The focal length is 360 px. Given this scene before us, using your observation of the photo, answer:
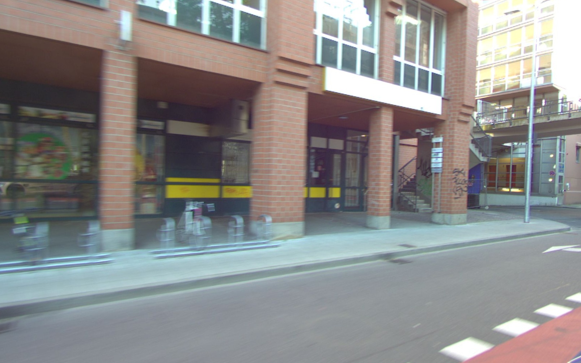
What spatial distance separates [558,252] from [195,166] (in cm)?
1020

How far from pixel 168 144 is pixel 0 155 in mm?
5171

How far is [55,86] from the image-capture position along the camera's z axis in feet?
31.5

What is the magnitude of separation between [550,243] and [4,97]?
47.9ft

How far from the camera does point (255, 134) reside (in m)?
8.90

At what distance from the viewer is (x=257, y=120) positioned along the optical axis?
8838mm

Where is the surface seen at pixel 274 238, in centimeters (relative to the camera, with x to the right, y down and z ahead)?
(-38, 129, 854)

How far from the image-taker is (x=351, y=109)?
11.8 meters

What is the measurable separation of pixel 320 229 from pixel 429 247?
2968 mm

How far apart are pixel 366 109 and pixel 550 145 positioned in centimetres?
2807

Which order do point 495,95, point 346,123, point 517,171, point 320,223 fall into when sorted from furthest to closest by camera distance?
1. point 517,171
2. point 495,95
3. point 346,123
4. point 320,223

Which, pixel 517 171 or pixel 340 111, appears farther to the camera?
pixel 517 171

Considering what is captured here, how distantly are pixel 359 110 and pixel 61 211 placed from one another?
34.3ft

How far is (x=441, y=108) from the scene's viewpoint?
12297mm

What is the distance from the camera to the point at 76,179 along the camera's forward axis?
32.4 feet

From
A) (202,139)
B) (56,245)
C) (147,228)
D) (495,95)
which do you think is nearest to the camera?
(56,245)

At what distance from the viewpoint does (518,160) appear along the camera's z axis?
34.8 metres

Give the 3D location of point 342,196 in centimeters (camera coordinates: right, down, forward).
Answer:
(223, 64, 1535)

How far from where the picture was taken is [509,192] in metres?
30.9

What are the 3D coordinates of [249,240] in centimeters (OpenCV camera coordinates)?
(-91, 127, 799)

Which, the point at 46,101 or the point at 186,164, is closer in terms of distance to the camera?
the point at 46,101

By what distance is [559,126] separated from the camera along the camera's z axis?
855 inches

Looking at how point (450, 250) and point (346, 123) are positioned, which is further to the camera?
point (346, 123)
